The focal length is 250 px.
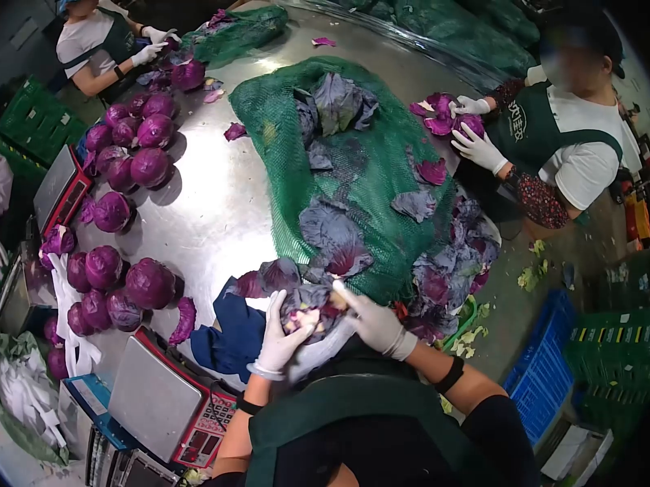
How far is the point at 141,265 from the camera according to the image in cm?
43.6

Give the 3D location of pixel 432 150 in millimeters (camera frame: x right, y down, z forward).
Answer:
(308, -260, 625)

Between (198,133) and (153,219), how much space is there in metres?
0.287

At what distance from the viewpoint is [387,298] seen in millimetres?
556

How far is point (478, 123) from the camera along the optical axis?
0.544 metres

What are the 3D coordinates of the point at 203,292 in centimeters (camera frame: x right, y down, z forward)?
(-28.5, 11.8, 53.3)

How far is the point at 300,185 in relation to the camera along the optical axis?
551 millimetres

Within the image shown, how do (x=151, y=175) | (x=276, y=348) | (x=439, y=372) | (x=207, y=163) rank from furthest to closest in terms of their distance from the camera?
(x=207, y=163) > (x=151, y=175) > (x=276, y=348) > (x=439, y=372)

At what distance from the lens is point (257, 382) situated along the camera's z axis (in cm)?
36.7

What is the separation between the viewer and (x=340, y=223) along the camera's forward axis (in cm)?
53.3

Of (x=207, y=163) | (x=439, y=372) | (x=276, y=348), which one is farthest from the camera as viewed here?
(x=207, y=163)

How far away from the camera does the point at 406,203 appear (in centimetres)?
58.7

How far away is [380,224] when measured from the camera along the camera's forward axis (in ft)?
1.838

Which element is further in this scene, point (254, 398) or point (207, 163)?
point (207, 163)

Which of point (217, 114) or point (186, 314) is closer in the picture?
point (186, 314)

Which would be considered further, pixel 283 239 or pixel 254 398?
pixel 283 239

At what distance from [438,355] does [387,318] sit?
0.114 meters

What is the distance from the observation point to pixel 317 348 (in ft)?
1.721

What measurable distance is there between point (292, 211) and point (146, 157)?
1.368 feet

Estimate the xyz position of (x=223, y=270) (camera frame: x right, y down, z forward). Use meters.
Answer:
(-0.235, 0.064, 0.546)

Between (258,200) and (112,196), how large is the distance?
1.339 ft

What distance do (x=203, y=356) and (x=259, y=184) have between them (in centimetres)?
44.2

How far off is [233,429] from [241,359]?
0.172 m
